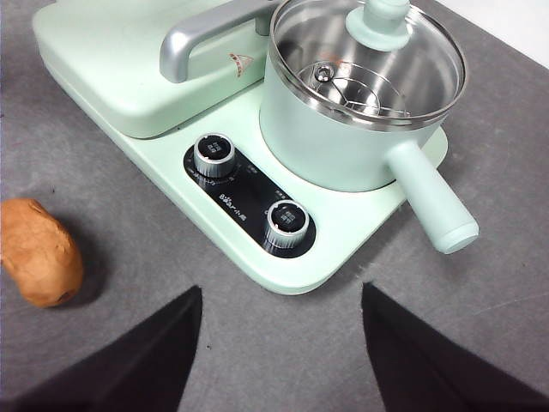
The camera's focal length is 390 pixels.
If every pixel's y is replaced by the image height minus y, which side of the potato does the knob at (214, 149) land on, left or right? right
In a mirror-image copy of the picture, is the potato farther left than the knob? no
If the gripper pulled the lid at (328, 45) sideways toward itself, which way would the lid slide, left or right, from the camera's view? left
